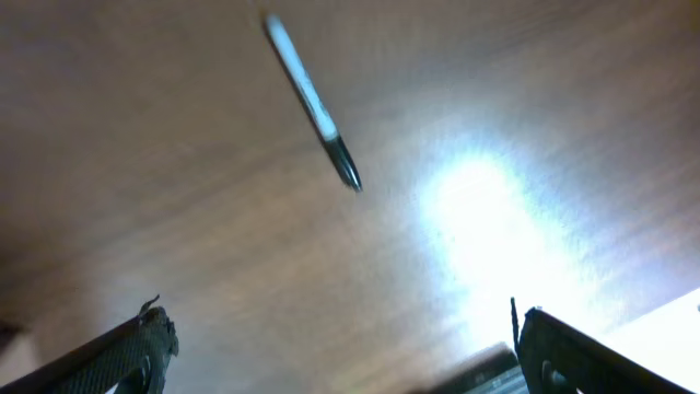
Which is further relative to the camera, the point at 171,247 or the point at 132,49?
the point at 171,247

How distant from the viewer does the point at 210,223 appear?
284 millimetres

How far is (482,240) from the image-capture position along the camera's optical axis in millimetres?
343

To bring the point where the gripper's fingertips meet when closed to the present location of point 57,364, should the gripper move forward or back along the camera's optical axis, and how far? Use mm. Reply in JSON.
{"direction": "back", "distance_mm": 31}

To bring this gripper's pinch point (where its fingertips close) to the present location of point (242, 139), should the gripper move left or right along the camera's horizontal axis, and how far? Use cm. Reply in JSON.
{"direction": "left", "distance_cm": 7.8}

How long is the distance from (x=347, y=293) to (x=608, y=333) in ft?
1.15

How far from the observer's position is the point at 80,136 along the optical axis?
24.4 cm

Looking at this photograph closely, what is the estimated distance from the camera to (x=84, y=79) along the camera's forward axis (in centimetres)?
23.2

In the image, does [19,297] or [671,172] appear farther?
[671,172]

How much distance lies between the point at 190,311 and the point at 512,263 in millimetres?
313

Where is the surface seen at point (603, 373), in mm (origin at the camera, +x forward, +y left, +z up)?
(65, -47, -33)

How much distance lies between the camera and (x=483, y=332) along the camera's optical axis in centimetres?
39.2

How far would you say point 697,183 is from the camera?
0.37 m

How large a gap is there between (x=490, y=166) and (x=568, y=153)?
79 millimetres

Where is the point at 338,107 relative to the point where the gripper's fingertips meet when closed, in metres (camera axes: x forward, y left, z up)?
(0.175, 0.006, 0.102)

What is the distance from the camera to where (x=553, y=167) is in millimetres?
328

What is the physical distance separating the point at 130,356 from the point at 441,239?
290 millimetres

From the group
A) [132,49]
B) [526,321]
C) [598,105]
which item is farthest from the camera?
[598,105]

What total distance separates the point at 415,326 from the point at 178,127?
0.29 metres

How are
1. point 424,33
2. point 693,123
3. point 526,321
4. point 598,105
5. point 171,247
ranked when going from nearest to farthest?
point 526,321 → point 424,33 → point 171,247 → point 598,105 → point 693,123

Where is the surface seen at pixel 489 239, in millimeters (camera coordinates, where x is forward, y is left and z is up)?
(345, -139, -42)

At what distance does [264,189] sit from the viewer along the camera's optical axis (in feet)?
0.93

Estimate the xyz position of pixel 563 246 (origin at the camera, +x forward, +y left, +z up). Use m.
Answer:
(0.368, -0.227, -0.053)

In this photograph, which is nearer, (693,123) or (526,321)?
(526,321)

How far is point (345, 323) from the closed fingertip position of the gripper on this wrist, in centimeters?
27.0

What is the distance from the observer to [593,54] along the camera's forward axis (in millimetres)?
294

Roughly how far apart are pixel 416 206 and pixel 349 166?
0.08 metres
